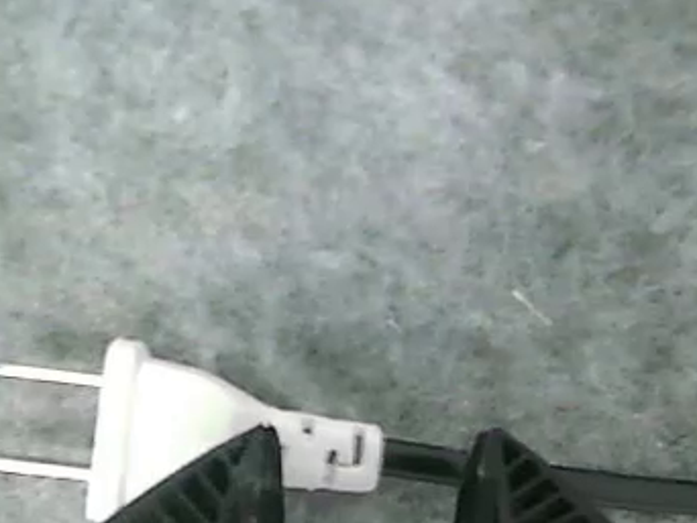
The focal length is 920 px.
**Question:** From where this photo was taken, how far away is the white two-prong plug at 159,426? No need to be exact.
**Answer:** 5 inches

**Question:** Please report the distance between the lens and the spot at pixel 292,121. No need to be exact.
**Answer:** 5 inches

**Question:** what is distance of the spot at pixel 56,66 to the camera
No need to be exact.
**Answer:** 5 inches

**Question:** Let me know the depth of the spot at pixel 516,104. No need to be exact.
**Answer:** 6 inches

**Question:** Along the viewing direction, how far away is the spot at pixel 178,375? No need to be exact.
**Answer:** 5 inches

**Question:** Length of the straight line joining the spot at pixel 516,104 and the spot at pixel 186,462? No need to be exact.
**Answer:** 3 inches

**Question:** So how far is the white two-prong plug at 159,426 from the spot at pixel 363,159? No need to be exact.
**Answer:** 2 inches

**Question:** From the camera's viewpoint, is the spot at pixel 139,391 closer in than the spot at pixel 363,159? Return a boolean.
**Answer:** true

